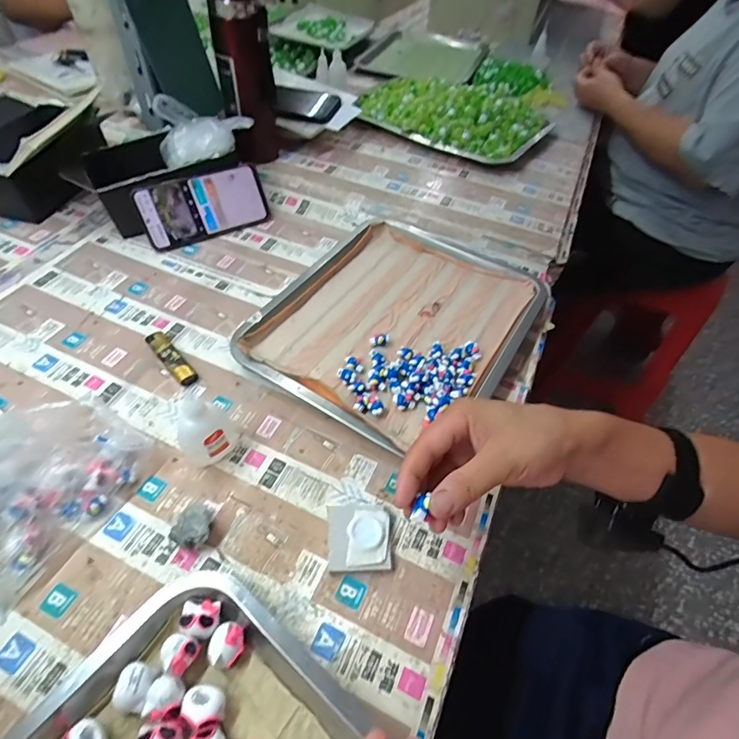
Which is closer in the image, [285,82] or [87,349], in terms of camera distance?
[87,349]

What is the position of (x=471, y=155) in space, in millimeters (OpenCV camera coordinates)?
(156, -326, 667)

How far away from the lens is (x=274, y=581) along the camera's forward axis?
0.33 metres

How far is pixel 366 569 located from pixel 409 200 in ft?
1.62

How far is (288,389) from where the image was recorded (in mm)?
430

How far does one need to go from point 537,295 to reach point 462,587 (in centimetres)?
34.6

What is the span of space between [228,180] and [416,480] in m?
0.49

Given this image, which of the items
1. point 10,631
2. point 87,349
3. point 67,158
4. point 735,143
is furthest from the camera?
point 735,143

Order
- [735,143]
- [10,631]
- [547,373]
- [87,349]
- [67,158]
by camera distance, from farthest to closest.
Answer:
[547,373] → [735,143] → [67,158] → [87,349] → [10,631]

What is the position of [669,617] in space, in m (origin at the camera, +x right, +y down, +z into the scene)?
(0.654, 0.540, 0.955)

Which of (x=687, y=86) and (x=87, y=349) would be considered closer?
(x=87, y=349)

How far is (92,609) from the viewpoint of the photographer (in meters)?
0.32

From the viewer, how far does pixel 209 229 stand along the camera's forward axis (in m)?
0.58

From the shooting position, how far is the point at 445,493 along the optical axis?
0.29m

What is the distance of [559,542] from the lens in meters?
1.03

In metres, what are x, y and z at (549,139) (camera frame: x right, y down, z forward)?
(0.310, -0.396, 0.755)

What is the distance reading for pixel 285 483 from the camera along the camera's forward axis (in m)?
0.39

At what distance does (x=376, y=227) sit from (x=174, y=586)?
47.2 centimetres

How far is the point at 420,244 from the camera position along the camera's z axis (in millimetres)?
590

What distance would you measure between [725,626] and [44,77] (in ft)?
5.60

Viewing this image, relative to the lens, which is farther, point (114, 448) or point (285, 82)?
point (285, 82)

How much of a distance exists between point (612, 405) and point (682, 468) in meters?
1.18

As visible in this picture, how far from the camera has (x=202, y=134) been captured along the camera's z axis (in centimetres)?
54.8
